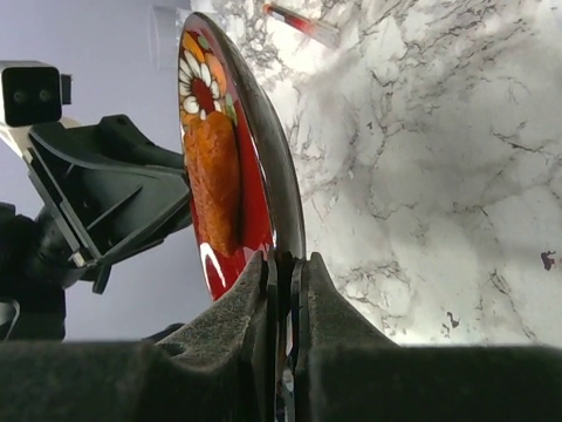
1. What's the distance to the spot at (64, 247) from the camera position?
13.6 inches.
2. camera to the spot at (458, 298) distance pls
10.0 inches.
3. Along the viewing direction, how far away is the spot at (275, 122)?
5.9 inches.
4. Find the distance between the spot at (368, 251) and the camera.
13.3 inches.
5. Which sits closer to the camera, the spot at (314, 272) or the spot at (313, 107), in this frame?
The spot at (314, 272).
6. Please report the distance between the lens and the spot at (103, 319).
32.1 inches.
